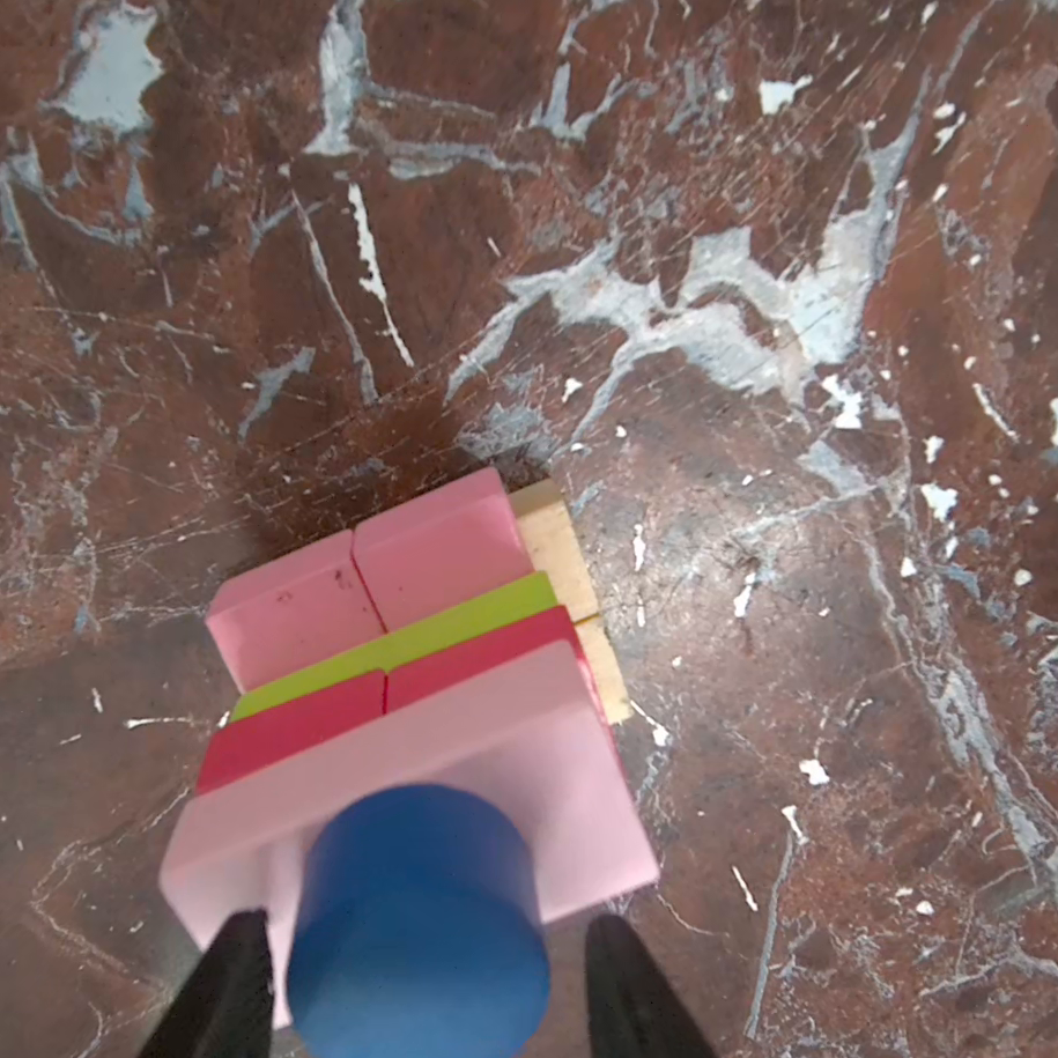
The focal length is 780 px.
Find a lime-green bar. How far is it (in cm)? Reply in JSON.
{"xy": [525, 597], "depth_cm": 13.0}
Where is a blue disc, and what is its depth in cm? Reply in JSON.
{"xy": [416, 948], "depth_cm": 8.3}
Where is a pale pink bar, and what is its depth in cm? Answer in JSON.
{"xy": [294, 612], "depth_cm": 13.9}
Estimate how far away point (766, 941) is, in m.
0.209
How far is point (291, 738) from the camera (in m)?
0.116
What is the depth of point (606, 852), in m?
0.101
